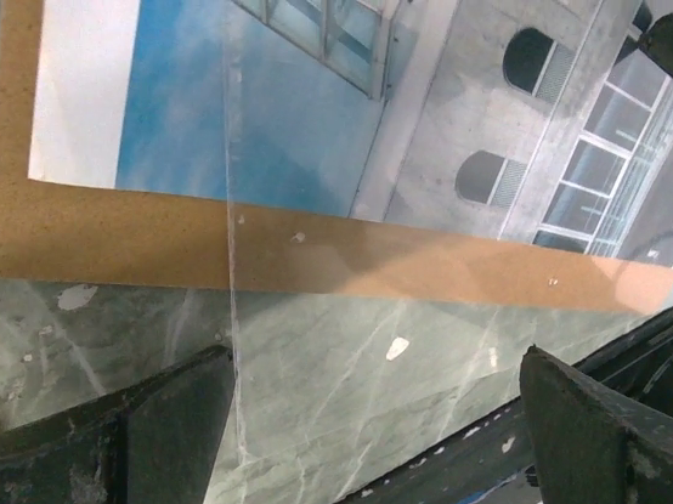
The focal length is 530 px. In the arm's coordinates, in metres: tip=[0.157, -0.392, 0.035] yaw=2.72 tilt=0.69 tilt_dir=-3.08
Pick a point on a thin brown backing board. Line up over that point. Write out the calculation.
Thin brown backing board: pixel (67, 233)
Going straight down, the gripper lands at: (328, 315)
Offset right in the image ≈ -0.061 m
Offset up in the image ≈ 0.047 m
Image right, in the arm's axes = (cos(yaw), sin(yaw)) = (cos(2.72), sin(2.72)) = (-0.912, 0.409)
Image up, in the arm's axes = (-sin(yaw), cos(yaw)) = (-0.409, -0.912)
Move = offset right * image right + offset up * image up = -0.061 * (-0.912, 0.409) + 0.047 * (-0.409, -0.912) = (0.036, -0.068) m
New position = tip + move = (0.157, -0.392) + (0.036, -0.068) = (0.193, -0.460) m
Distance to move = sqrt(0.036^2 + (-0.068)^2) = 0.077 m
Already lined up (within 0.02 m)? 0.077 >= 0.02, so no
